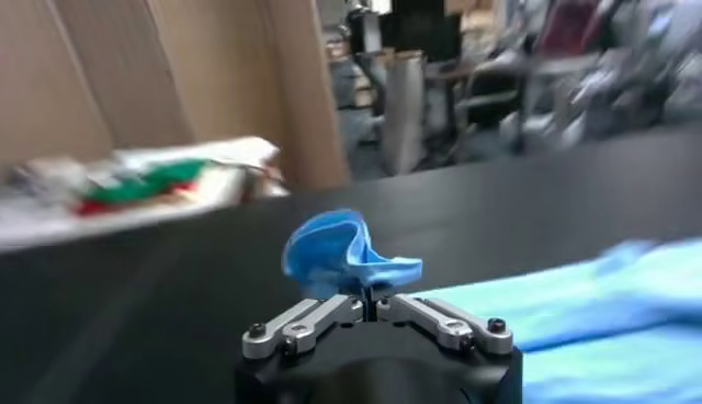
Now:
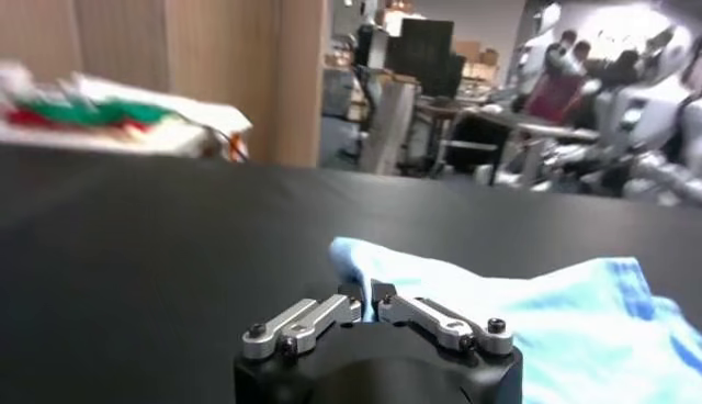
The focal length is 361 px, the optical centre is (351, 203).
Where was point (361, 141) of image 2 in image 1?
[378, 126]
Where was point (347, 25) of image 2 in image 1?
[334, 15]
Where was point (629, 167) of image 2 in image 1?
[667, 82]
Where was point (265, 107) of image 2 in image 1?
[281, 122]
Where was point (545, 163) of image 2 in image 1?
[572, 101]
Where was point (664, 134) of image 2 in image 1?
[699, 34]
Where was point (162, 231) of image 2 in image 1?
[247, 289]
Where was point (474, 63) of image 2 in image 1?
[470, 12]
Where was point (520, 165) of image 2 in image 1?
[546, 105]
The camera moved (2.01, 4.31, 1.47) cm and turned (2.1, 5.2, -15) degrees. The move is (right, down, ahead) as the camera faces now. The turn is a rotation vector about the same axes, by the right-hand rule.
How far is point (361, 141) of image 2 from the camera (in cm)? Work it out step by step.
In image 1: (378, 126)
Lens distortion: small
Without the rotation = (378, 126) rotated by (-2.1, -5.2, 15) degrees = (363, 145)
Shift in y = 145 - 141 = 4 px, too small to triangulate
Depth by eye ≈ 358.0 cm
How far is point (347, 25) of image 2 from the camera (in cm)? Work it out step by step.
In image 1: (334, 15)
Lens distortion: small
Without the rotation = (334, 15) rotated by (-2.1, -5.2, 15) degrees = (349, 29)
Shift in y = 29 - 25 = 4 px, too small to triangulate
Depth by eye ≈ 650.9 cm
